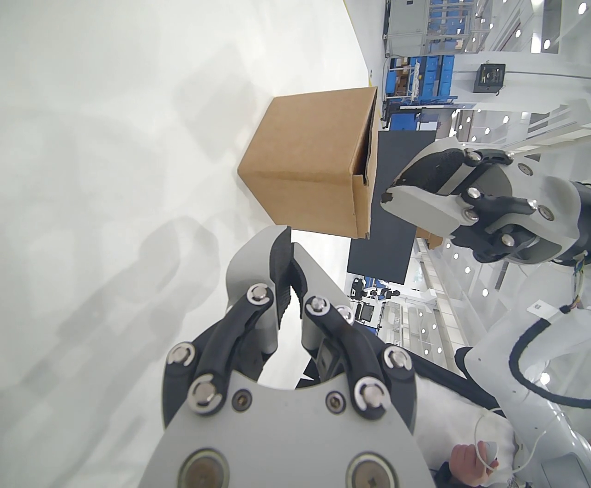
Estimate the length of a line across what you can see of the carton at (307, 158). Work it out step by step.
Physical span ≈ 10.9 cm
Opposite edges: (300, 230), (315, 92)
Span in the image = sqrt((315 - 300)^2 + (230 - 92)^2) = 139 px
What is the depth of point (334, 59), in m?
0.293
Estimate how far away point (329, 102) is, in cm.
15.6
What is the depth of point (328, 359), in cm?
7.8
